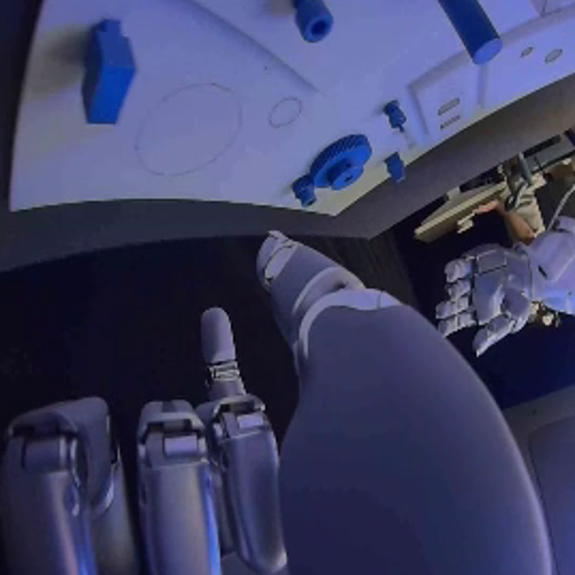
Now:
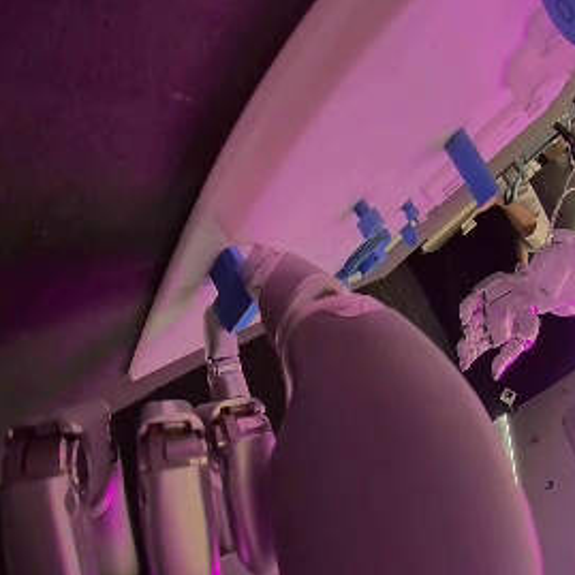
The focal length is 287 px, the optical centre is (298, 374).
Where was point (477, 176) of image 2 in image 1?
[474, 21]
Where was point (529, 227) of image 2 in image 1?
[525, 239]
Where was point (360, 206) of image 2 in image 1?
[307, 4]
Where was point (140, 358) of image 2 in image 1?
[22, 176]
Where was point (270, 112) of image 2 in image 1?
out of view
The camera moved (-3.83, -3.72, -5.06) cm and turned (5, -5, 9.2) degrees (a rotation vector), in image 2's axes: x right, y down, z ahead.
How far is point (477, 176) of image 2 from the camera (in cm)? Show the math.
Match in image 1: (474, 21)
Lens distortion: too large to triangulate
Depth by eye ≈ 12.9 cm
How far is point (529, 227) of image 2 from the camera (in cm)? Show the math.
Match in image 1: (525, 239)
Lens distortion: too large to triangulate
Depth by eye ≈ 128.6 cm
